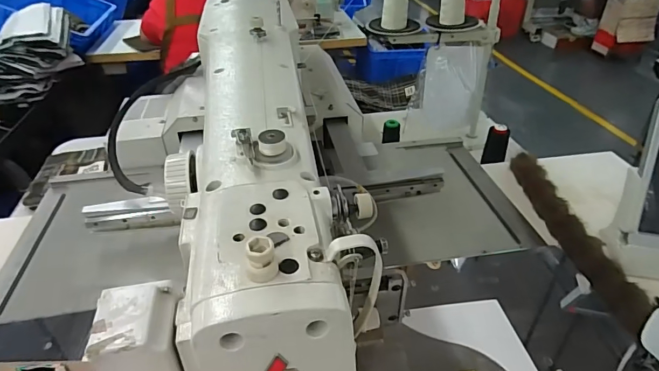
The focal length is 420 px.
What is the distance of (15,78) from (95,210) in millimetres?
1150

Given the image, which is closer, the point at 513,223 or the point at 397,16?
the point at 513,223

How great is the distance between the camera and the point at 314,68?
0.943 metres

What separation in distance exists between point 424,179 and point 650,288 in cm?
33.2

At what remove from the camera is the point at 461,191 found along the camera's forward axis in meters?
0.765

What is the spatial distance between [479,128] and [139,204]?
85.2 centimetres

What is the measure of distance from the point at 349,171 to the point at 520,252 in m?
0.282

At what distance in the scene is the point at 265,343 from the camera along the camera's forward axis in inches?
10.00

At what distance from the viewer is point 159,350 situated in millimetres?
246

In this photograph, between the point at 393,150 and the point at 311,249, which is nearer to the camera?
the point at 311,249

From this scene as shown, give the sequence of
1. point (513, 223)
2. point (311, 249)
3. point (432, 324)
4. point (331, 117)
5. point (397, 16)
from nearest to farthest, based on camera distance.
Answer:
point (311, 249) → point (432, 324) → point (513, 223) → point (331, 117) → point (397, 16)

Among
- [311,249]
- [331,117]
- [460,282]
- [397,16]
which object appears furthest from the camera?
[397,16]

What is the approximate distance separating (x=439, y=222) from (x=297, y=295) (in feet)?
1.601

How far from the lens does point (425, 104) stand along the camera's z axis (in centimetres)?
104.2

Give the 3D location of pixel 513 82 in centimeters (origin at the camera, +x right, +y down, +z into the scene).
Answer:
(101.9, -57.8, 234.4)

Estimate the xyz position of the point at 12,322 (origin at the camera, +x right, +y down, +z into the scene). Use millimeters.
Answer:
(-398, 171, 536)

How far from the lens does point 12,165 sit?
1.310m

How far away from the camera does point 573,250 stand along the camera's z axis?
2.063 feet

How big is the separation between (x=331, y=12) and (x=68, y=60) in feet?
3.633

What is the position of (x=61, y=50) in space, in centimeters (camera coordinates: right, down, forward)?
(-96.5, -48.9, 148.0)

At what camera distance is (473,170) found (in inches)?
32.26

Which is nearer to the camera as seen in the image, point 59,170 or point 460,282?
point 460,282

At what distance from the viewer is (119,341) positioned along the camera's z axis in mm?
241
